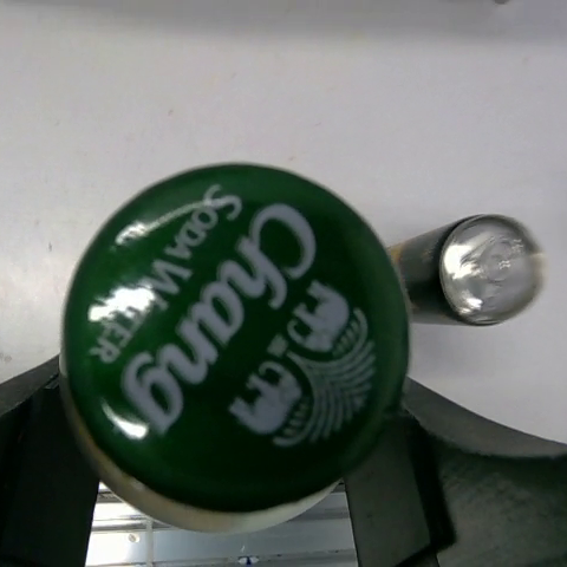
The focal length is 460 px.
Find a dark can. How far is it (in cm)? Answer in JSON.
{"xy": [474, 271], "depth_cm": 22.4}
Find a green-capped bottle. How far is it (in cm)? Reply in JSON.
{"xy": [234, 357], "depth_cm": 8.3}
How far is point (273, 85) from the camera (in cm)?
39.0
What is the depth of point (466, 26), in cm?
43.3
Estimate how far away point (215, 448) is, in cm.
7.9
